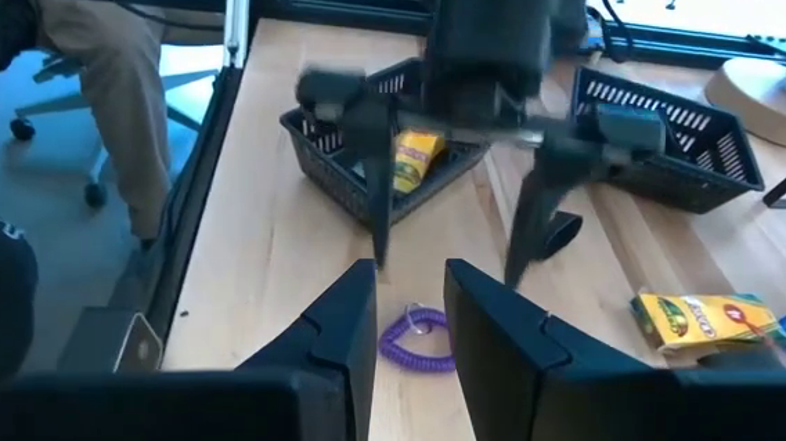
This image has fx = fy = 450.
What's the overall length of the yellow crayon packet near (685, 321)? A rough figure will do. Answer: About 4 inches.
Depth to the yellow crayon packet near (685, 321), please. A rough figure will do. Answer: About 12 inches.
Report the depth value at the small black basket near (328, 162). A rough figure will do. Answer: About 12 inches.
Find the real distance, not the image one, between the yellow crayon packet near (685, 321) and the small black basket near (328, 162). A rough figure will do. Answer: About 10 inches.
